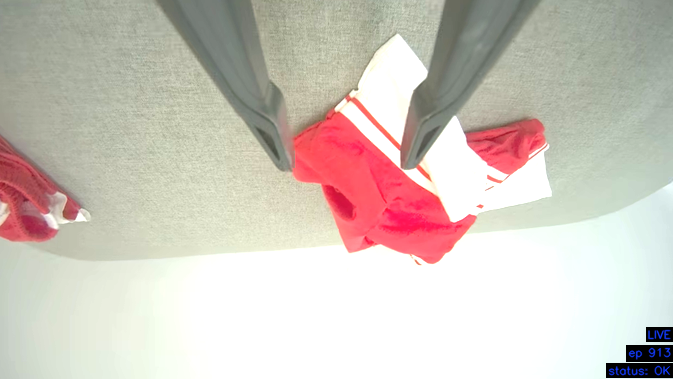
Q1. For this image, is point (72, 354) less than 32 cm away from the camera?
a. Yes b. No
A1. b

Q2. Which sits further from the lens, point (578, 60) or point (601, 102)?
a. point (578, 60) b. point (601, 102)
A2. b

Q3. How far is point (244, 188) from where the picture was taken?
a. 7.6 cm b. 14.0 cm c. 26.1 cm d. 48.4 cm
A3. c

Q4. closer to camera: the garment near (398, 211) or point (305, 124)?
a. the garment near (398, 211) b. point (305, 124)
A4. b

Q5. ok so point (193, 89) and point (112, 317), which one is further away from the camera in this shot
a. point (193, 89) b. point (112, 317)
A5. b

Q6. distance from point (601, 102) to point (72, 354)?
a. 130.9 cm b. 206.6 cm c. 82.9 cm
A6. c

